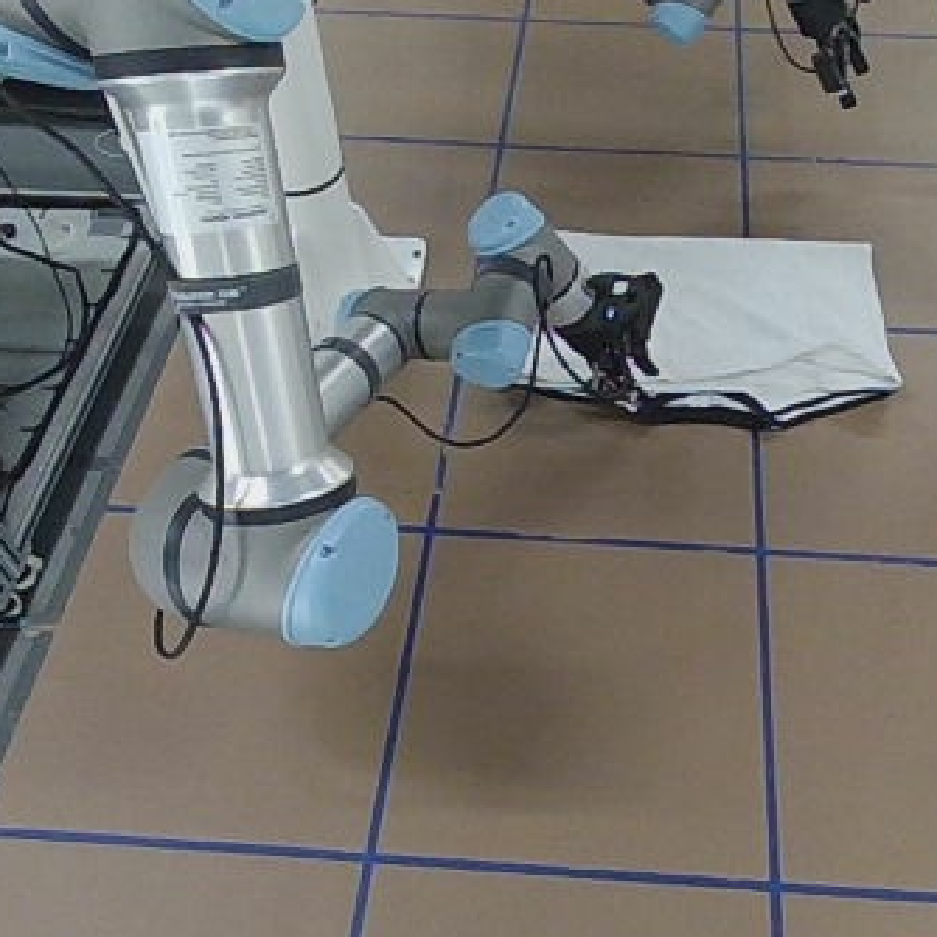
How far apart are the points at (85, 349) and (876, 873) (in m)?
2.19
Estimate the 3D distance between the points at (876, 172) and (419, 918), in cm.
135.1
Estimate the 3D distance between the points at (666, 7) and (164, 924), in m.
1.37
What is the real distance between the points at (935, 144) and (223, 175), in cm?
143.2
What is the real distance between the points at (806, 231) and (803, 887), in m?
1.03
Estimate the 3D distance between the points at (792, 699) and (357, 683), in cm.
47.5
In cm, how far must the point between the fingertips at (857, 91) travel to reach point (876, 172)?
13.9
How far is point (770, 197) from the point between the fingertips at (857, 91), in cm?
19.6
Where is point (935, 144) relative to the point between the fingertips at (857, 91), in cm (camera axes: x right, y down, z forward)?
16.9, 2.5, 13.9
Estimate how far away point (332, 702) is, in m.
1.12
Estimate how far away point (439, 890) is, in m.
1.01
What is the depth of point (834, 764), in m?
1.08
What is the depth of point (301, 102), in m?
1.19
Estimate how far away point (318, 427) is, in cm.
75.1
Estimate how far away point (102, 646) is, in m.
1.16
